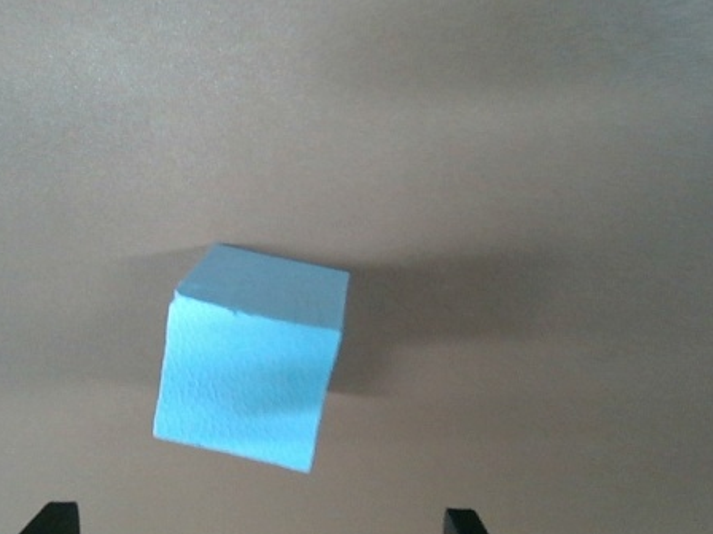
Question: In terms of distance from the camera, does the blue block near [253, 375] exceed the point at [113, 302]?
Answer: no

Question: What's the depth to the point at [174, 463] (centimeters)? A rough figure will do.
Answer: around 28 cm

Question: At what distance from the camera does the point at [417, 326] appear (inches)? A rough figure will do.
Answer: around 10 in

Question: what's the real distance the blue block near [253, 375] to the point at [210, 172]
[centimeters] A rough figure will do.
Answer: around 8 cm

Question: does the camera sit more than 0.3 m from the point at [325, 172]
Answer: no

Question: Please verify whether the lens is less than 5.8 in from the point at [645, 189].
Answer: no

